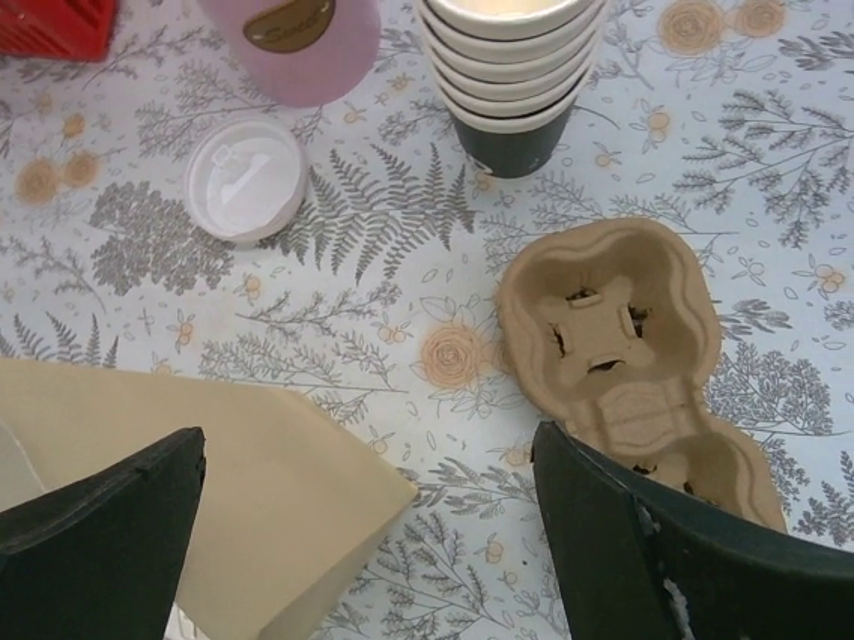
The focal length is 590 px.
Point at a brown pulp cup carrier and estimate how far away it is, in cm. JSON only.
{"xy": [608, 319], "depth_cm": 35.0}
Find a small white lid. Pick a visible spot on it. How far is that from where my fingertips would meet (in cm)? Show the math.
Where the fingertips would meet: at (367, 443), depth ≈ 14.9 cm
Small white lid: at (244, 194), depth ≈ 42.4 cm
Forward = object depth - fingertip depth = 42.4 - 14.9 = 27.5 cm
Right of the fingertips ≈ -9.2 cm
Down from the fingertips ≈ -14.3 cm
Straight-line distance = √(forward² + right² + down²) = √(27.5² + (-9.2)² + (-14.3)²) = 32.3 cm
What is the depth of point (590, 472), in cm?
11.2
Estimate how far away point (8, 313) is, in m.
0.474
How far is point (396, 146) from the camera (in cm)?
41.6
